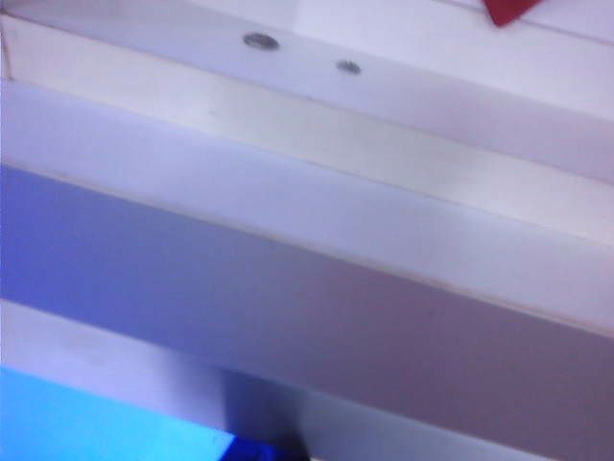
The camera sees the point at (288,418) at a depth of 3.2 in.
